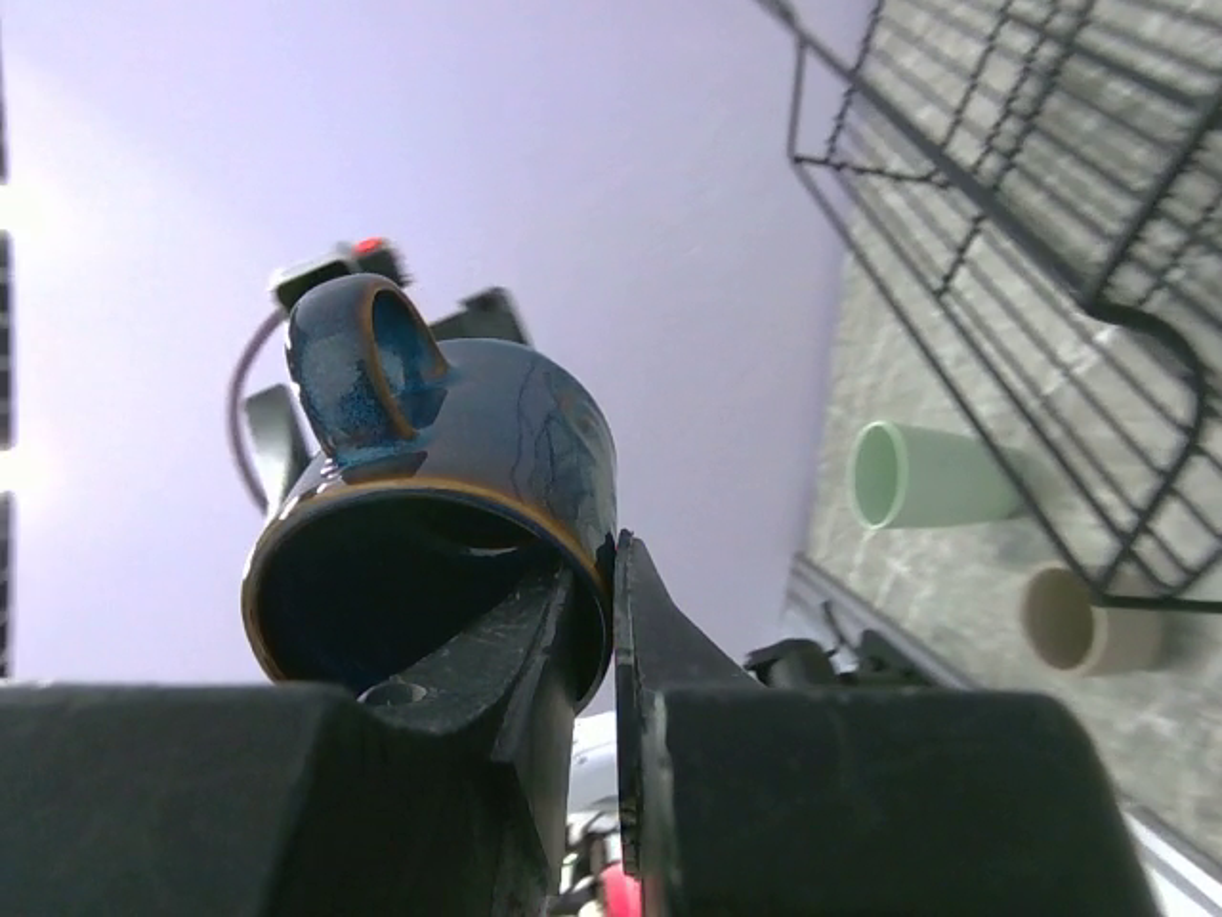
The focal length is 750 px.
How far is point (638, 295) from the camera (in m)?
0.833
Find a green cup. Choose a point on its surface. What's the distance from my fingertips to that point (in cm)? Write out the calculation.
Where the fingertips would meet: pixel (598, 548), depth ≈ 14.9 cm
Green cup: pixel (913, 476), depth ≈ 51.0 cm
Forward = object depth - fingertip depth = 51.0 - 14.9 = 36.1 cm
Right of the fingertips ≈ 20.2 cm
Down from the fingertips ≈ -0.4 cm
Straight-line distance = √(forward² + right² + down²) = √(36.1² + 20.2² + (-0.4)²) = 41.4 cm
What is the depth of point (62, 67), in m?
0.704
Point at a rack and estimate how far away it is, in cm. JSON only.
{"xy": [1016, 167], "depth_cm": 54.5}
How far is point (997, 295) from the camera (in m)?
0.581
